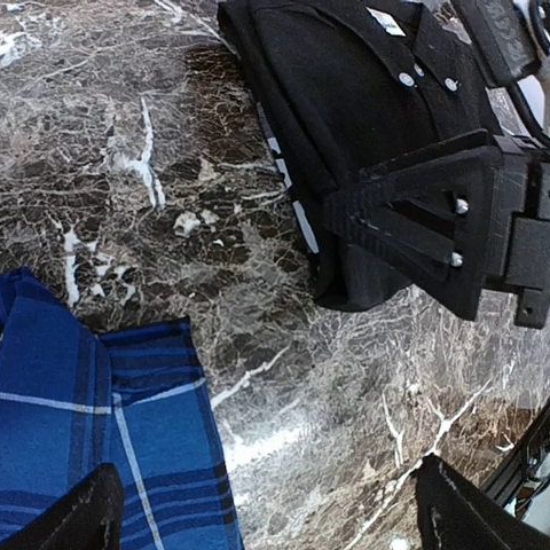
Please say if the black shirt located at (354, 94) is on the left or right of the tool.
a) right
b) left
a)
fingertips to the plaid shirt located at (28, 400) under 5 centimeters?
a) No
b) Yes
a)
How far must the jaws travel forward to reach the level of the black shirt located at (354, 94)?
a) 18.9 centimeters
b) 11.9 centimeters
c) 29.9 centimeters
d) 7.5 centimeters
a)
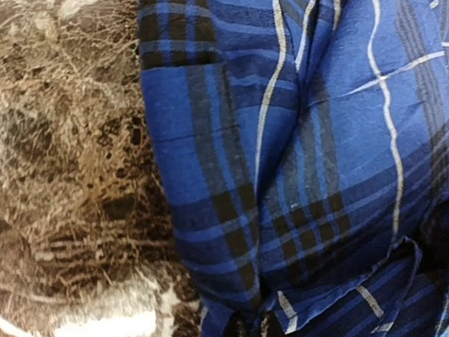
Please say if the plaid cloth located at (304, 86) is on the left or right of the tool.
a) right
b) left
a)
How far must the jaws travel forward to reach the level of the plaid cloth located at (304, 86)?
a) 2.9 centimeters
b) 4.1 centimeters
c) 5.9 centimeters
c)
